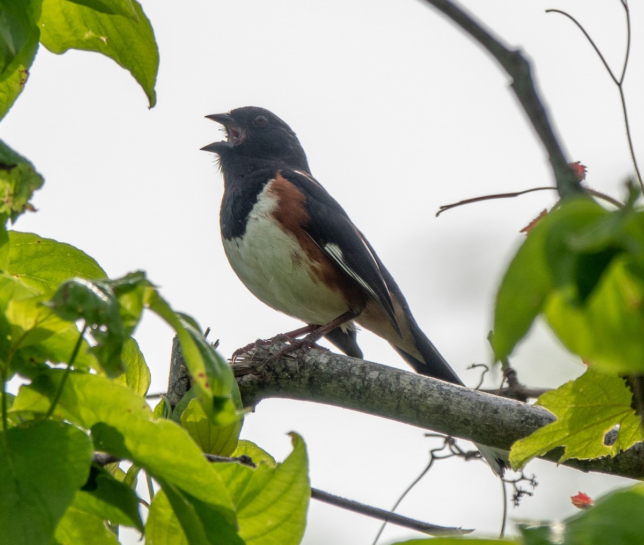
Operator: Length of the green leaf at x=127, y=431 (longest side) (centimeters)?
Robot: 10.9
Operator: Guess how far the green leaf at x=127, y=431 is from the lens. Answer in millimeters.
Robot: 546
